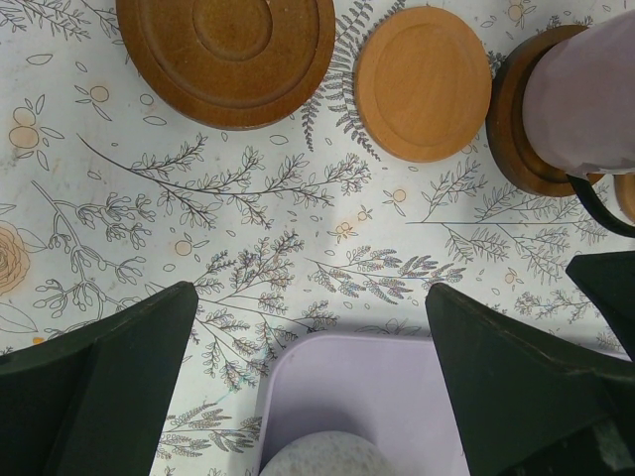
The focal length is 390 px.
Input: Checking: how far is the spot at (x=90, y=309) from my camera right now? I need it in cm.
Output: I'd estimate 21.1 cm.
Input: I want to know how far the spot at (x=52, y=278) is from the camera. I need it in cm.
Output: Depth: 20.3 cm.
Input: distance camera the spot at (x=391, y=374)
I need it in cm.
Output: Around 26.2 cm.
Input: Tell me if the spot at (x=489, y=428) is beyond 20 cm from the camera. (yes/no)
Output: No
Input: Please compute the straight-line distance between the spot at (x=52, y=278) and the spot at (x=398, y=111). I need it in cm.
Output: Estimated: 21.5 cm.
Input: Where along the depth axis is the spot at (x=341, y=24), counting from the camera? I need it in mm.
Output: Depth: 219 mm.
